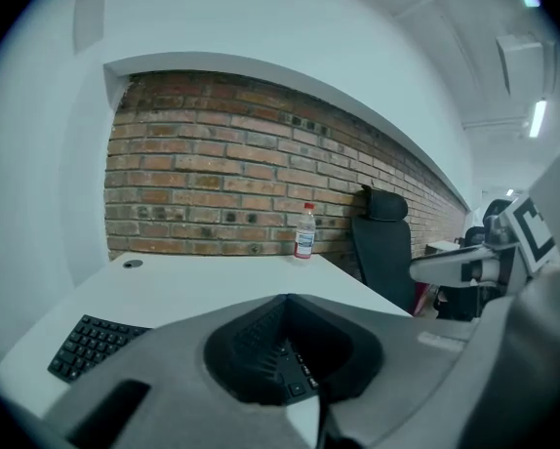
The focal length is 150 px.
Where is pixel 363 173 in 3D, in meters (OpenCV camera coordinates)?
(0.433, -0.268, 0.685)

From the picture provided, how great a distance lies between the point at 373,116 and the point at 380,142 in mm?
232

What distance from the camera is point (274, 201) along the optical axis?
56.1cm

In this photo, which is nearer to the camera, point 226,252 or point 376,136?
point 226,252

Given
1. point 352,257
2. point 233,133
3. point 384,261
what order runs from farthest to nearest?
point 352,257, point 384,261, point 233,133

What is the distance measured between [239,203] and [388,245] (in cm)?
67.6

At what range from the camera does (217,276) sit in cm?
38.8

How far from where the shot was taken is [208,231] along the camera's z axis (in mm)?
499

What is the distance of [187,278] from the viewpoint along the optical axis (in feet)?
1.150

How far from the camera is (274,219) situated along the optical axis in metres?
0.572

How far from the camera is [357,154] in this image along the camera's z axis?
65.4 centimetres

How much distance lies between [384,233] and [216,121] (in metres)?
0.839

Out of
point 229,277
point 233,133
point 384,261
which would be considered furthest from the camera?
point 384,261

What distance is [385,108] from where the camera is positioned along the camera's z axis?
1.637 feet

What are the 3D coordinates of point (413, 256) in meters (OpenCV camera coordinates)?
(1.198, 0.284, 1.040)

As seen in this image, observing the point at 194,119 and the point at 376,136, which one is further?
the point at 376,136

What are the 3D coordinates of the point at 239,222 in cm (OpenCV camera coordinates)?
(-14.9, -0.9, 53.0)

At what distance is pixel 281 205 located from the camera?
572 millimetres

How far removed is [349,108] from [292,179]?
0.423 m

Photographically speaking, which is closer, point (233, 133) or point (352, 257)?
point (233, 133)

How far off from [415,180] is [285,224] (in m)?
1.123

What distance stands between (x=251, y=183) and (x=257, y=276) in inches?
12.68

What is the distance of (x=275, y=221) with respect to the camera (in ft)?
1.884
